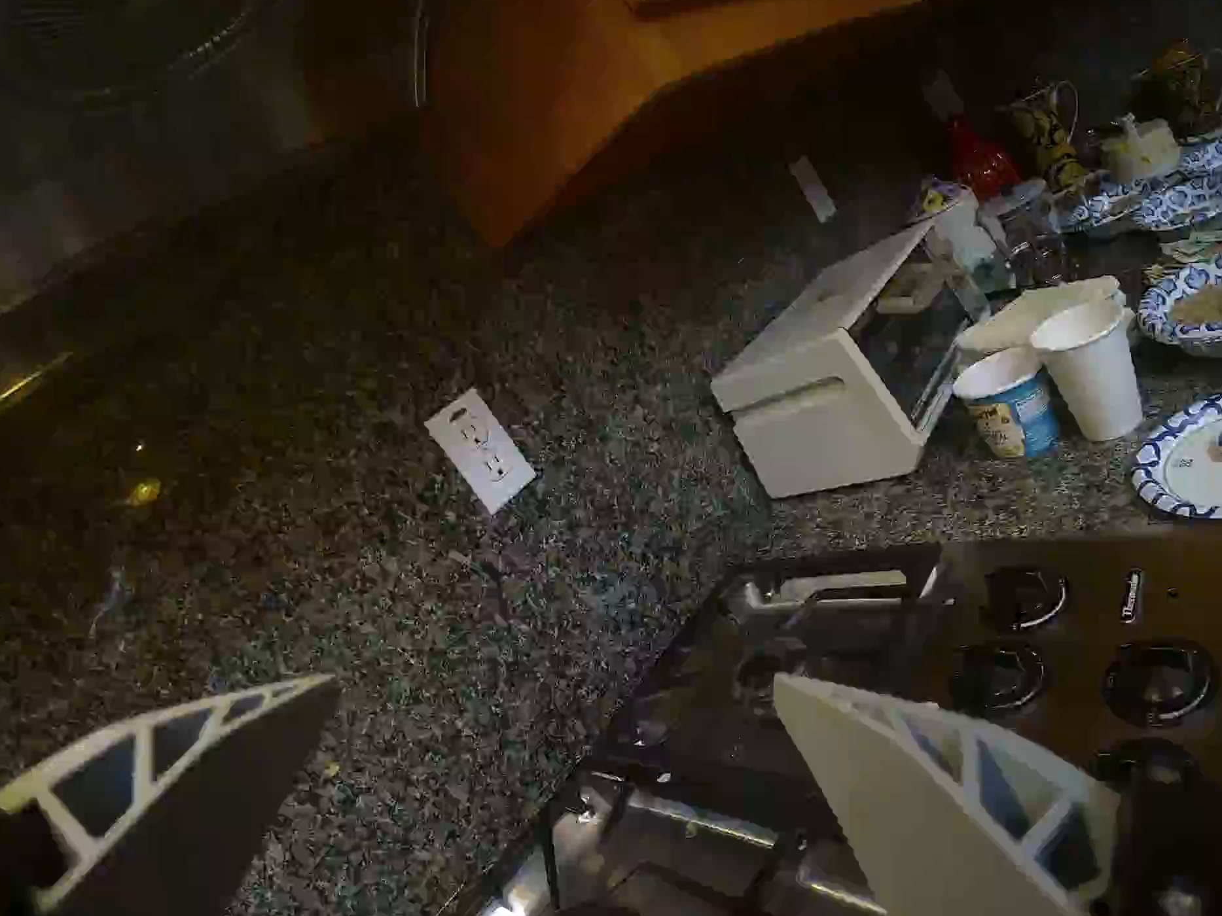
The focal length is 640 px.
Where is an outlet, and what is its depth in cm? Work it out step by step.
Location: (475, 440)
Edge pixels: (447, 405), (514, 494)
Apparent size = √((514 − 447)² + (494 − 405)²) = 111 px
Real size ≈ 11.2 cm
Depth = focal length × real size / apparent size = 640 × 11.2 / 111 = 64.6 cm
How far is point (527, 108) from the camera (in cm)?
53.3
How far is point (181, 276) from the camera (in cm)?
50.3
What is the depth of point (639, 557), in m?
0.73
